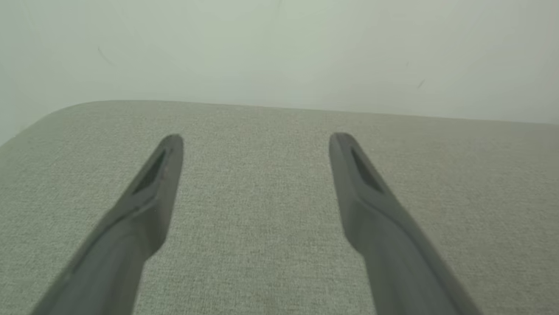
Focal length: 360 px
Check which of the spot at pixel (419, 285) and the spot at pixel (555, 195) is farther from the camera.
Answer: the spot at pixel (555, 195)
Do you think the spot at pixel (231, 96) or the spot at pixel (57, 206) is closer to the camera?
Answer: the spot at pixel (57, 206)
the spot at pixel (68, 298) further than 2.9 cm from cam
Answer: yes
